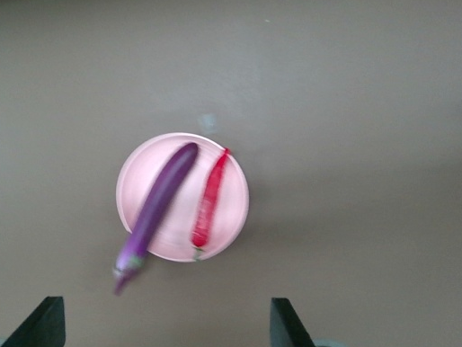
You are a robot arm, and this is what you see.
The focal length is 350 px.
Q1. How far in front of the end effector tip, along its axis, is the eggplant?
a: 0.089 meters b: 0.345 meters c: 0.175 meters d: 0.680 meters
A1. b

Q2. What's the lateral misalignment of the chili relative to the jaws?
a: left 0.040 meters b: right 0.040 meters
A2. b

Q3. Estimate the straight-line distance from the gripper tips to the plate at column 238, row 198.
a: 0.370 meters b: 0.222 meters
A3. a

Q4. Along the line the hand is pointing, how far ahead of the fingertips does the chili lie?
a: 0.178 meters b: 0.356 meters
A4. b

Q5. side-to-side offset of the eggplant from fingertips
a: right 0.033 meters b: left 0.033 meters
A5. b

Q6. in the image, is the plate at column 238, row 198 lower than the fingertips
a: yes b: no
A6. b

